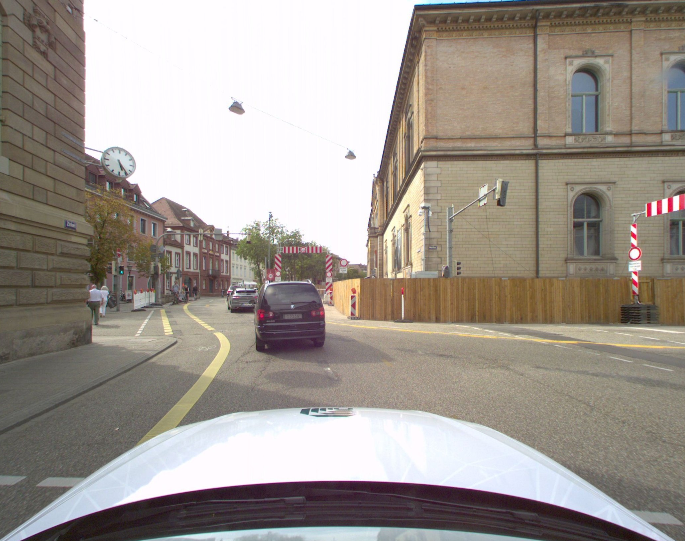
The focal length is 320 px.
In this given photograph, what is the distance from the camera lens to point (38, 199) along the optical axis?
23.1ft

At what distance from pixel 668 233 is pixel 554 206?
6.59 metres

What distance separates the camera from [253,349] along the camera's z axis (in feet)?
26.4

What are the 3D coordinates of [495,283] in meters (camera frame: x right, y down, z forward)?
(6.75, 0.62, 14.85)

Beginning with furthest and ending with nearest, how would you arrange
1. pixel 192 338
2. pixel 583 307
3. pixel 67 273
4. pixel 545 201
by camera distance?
pixel 545 201, pixel 583 307, pixel 192 338, pixel 67 273

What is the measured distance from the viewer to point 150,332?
11576 millimetres

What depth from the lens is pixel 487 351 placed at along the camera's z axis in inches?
315

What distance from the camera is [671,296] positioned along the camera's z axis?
47.6 feet

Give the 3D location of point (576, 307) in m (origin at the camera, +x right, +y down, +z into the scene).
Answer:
(10.24, 1.65, 14.86)

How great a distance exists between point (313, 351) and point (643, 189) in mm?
23252

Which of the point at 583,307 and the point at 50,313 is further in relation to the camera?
the point at 583,307

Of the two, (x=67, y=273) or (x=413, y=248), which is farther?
(x=413, y=248)

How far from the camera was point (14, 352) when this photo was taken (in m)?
6.14

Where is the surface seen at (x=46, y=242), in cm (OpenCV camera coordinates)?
(-694, -65, 713)

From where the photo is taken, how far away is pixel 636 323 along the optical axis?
1443cm

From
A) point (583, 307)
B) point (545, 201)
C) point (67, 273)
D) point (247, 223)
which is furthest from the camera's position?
point (247, 223)

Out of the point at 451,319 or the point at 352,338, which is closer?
the point at 352,338

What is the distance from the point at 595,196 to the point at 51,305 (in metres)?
26.5

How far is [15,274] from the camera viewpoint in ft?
20.7

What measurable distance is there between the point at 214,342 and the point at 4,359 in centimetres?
450

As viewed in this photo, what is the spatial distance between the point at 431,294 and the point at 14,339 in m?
13.8

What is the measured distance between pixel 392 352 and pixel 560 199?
18296mm

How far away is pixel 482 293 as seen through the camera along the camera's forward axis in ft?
48.6
